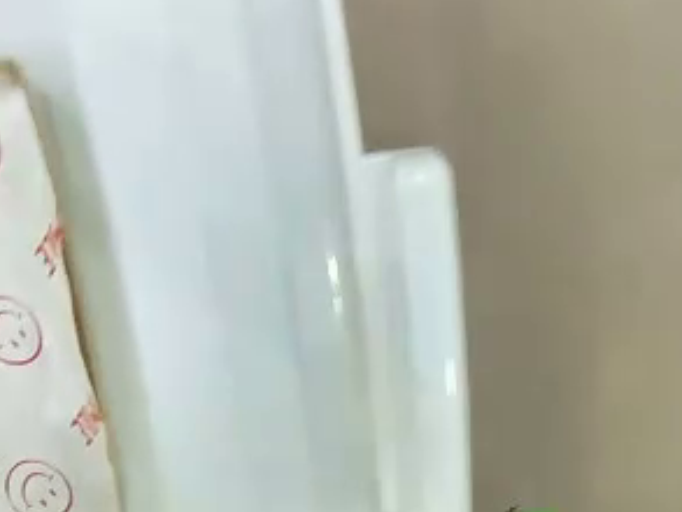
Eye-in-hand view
**Compute the depth of the point at (224, 131) in camera coordinates.**
In camera coordinates, the point at (224, 131) has a depth of 16.8 centimeters.

**Between the point at (289, 117) and the point at (506, 468), which is nearer the lens?**
Comparing how far the point at (506, 468) and the point at (289, 117) are from the camera, the nearer is the point at (289, 117).

**Give me the range from the camera to the point at (115, 364).**
The point at (115, 364) sits 18.4 centimeters from the camera.

